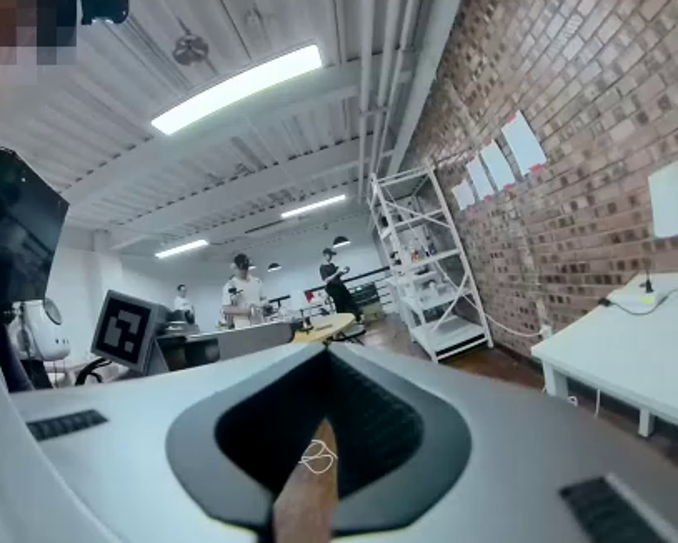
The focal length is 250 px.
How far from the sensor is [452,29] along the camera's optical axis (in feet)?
3.291

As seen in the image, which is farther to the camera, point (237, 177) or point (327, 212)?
point (327, 212)

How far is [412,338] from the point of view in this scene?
318.4 centimetres

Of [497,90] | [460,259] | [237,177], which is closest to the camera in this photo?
[497,90]

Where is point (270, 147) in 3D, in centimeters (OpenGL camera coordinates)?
(-88.1, 155.8, -285.3)

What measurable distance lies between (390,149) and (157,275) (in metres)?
4.820

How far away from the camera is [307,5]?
3.604 ft

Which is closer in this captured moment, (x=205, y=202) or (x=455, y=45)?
(x=455, y=45)

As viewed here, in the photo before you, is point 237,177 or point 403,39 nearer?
point 403,39

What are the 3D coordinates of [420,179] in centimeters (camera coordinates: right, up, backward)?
(88.6, 96.2, -248.4)

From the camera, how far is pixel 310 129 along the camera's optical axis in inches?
107.18

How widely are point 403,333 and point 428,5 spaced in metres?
3.556

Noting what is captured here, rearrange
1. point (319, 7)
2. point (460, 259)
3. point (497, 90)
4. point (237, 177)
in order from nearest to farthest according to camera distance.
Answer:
point (497, 90)
point (319, 7)
point (460, 259)
point (237, 177)

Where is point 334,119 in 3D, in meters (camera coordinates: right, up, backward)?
(-0.053, 1.827, -2.651)

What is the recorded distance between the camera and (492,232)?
1657mm

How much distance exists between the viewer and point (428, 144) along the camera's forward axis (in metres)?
2.108

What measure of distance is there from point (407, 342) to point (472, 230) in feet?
5.550

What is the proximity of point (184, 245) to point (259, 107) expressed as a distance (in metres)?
3.248

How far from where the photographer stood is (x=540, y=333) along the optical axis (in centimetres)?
139.7

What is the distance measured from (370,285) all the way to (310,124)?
9.151 ft

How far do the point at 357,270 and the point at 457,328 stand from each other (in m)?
2.090

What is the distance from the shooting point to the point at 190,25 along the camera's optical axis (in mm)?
981

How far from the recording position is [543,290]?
128.7cm
